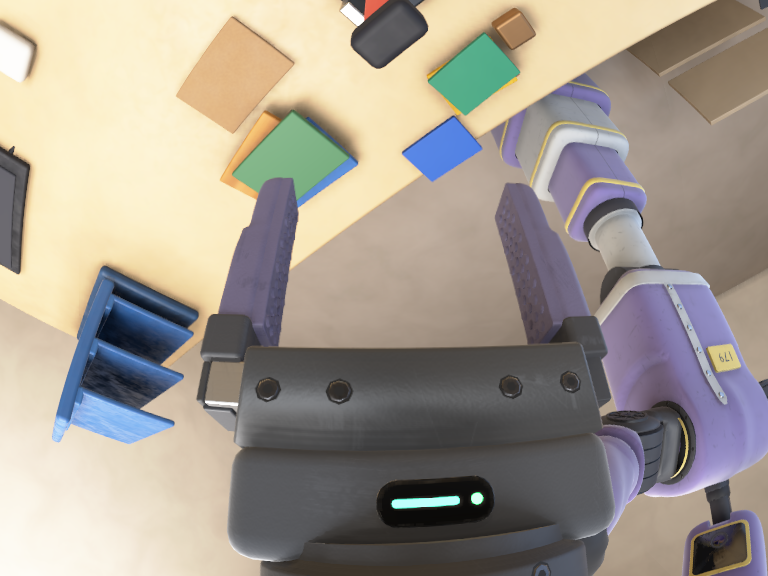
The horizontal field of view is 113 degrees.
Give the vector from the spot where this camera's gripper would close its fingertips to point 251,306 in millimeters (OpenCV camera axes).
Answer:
(-37, 35, -39)

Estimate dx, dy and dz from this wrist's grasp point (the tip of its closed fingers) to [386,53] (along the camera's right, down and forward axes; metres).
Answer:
(-0.004, -0.141, 0.121)

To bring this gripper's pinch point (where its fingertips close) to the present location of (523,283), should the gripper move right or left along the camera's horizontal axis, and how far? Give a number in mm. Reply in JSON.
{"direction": "right", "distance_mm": 35}

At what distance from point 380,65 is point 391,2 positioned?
0.164ft

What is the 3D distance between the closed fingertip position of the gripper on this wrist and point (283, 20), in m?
0.524

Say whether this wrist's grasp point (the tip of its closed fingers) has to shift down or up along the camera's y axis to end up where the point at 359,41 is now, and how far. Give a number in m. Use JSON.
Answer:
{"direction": "up", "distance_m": 0.147}

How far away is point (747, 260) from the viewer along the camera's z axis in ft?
6.691

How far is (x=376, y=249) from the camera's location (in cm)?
196.3

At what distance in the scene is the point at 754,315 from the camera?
6.920 ft

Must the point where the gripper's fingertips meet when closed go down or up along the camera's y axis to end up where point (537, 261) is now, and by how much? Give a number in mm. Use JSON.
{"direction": "down", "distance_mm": 23}

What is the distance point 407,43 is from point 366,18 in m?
0.052

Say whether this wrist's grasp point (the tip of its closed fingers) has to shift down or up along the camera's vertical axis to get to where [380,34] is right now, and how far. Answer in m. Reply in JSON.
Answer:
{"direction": "up", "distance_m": 0.150}

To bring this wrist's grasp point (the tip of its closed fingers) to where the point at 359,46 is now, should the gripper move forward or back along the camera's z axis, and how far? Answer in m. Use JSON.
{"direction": "forward", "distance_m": 0.117}

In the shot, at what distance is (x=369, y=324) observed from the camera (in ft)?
8.418

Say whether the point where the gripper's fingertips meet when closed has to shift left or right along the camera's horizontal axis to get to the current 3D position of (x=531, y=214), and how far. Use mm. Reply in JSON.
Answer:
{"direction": "right", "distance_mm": 40}

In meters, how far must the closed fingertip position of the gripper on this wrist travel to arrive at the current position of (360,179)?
0.632

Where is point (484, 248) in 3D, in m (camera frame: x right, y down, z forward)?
(0.523, -0.206, 1.968)

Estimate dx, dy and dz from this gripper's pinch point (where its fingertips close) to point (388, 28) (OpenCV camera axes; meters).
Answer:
(-0.002, -0.152, 0.105)

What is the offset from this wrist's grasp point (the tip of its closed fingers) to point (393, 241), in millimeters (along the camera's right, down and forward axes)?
(42, -200, 1790)

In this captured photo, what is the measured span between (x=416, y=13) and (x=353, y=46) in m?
0.052
